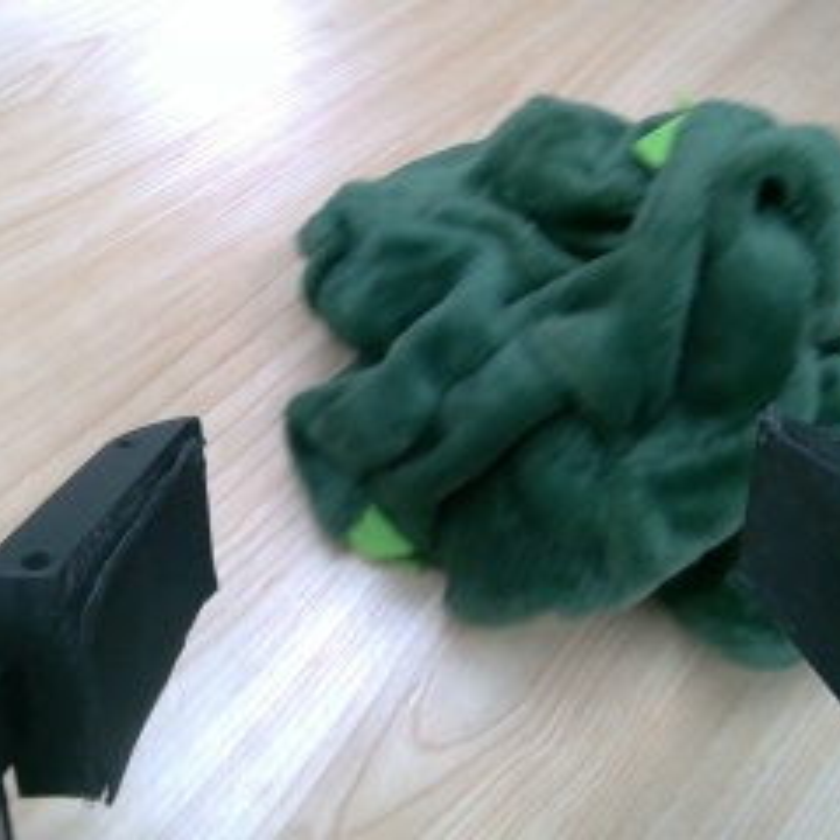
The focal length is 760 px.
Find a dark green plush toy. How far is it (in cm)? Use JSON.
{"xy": [582, 285], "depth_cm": 17.9}
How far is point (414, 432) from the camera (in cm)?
19.3
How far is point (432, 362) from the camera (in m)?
0.19
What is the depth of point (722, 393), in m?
0.17
